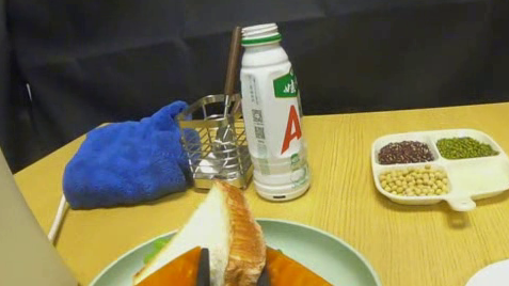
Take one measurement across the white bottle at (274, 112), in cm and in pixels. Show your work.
Actual span ~ 5.9 cm
Opposite edges: (242, 117), (300, 109)
Span in the image = sqrt((300 - 242)**2 + (117 - 109)**2) = 59 px
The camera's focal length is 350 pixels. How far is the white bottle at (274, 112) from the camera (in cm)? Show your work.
Distance from the camera = focal length * actual span / span in the image = 350 * 5.9 / 59 = 35.0 cm
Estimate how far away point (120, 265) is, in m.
0.227
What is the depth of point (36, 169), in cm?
51.4
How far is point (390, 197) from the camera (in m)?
0.302
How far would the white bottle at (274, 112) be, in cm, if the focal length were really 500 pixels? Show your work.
Distance from the camera = focal length * actual span / span in the image = 500 * 5.9 / 59 = 50.0 cm
